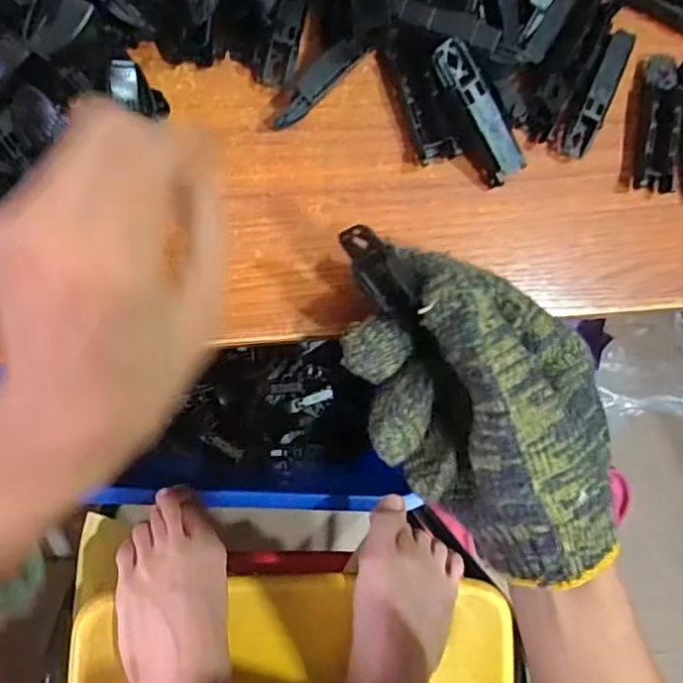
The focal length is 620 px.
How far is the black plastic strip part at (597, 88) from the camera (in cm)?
28.4
